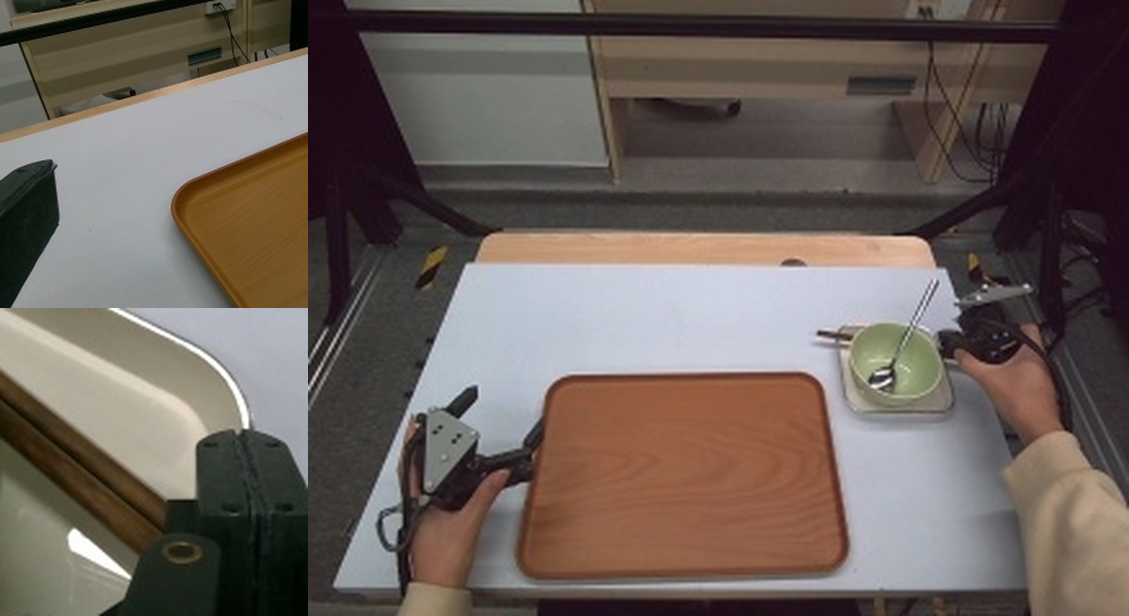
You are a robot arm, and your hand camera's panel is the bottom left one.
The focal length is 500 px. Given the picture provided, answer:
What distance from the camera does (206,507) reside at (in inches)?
3.14

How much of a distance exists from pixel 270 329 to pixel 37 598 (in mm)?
108

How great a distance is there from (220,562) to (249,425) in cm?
5.4

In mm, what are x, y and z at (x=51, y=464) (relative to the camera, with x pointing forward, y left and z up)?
(126, 25, 0)

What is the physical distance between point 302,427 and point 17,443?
0.082 meters

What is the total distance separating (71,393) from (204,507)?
8.0 cm

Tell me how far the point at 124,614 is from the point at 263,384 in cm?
10.9

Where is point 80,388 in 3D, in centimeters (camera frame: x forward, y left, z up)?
(14.8, 2.1, 2.2)

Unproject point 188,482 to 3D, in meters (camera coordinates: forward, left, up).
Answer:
(0.139, -0.010, -0.006)

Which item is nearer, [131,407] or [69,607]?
[69,607]

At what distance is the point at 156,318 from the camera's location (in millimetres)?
160

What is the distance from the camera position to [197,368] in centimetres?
13.7

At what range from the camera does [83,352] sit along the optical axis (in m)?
0.153

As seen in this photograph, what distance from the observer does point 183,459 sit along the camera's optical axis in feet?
0.464

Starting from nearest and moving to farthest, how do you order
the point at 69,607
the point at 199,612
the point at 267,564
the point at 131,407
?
the point at 199,612 < the point at 267,564 < the point at 69,607 < the point at 131,407

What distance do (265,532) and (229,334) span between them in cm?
9.6

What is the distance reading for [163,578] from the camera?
2.58 inches

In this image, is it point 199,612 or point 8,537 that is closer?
point 199,612

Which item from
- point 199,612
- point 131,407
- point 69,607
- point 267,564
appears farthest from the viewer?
point 131,407

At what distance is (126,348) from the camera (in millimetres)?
145

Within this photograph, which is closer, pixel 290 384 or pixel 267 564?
pixel 267 564

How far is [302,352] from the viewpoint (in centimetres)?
15.7

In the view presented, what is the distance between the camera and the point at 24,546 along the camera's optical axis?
0.131 meters
